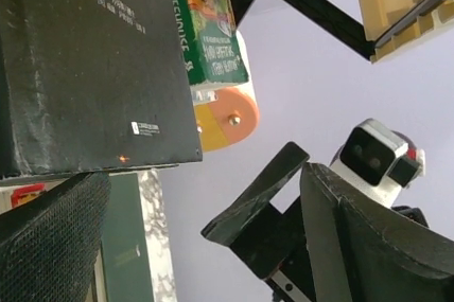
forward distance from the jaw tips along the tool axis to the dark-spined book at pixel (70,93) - 0.6 centimeters.
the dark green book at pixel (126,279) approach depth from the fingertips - 10.7 centimeters.
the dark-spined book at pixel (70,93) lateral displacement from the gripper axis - Left 3.7 centimeters.
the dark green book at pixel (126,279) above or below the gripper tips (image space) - Below.
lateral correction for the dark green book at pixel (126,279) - Left 10.3 centimeters.
